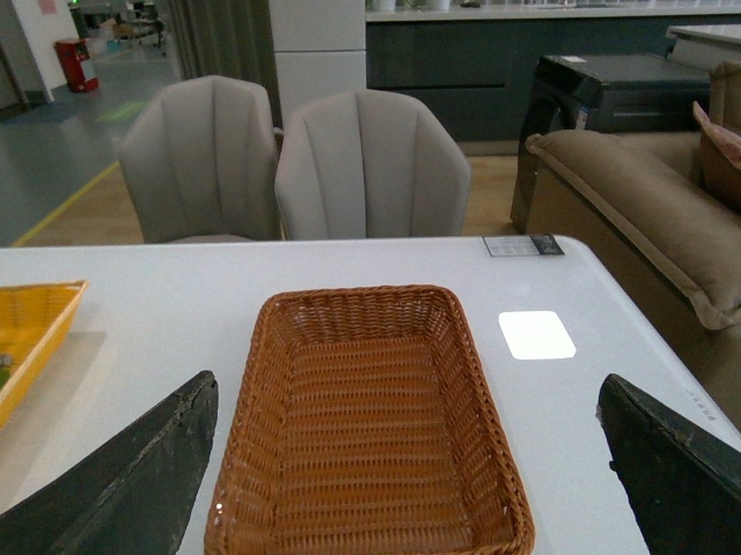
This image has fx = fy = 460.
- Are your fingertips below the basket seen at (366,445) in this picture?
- No.
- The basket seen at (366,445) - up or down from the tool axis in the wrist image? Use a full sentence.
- The gripper, to aim squarely at the basket seen at (366,445), must move in the image down.
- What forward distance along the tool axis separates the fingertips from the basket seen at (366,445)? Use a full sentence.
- The fingertips would draw level with the basket seen at (366,445) after a forward move of 245 mm.
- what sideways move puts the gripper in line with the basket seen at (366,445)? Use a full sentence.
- Taken left-right from the claw, the basket seen at (366,445) is located 13 mm to the left.
